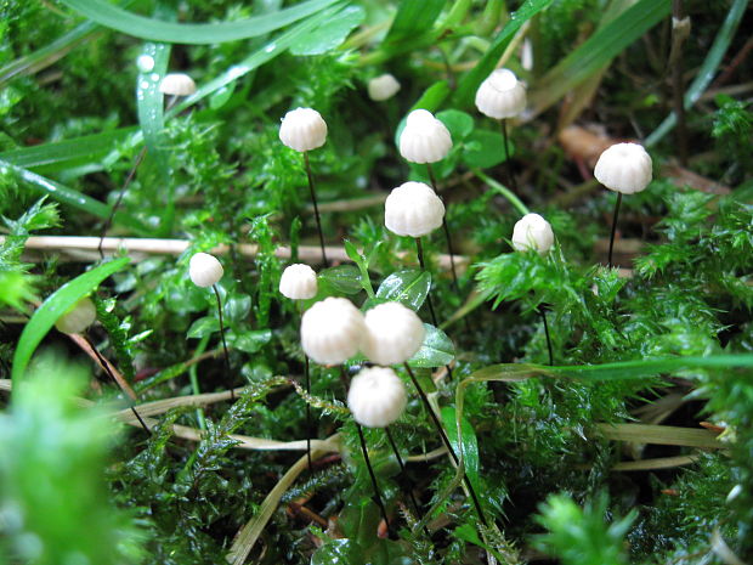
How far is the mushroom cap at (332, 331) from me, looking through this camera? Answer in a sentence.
The camera is separated from the mushroom cap at (332, 331) by 0.103 m.
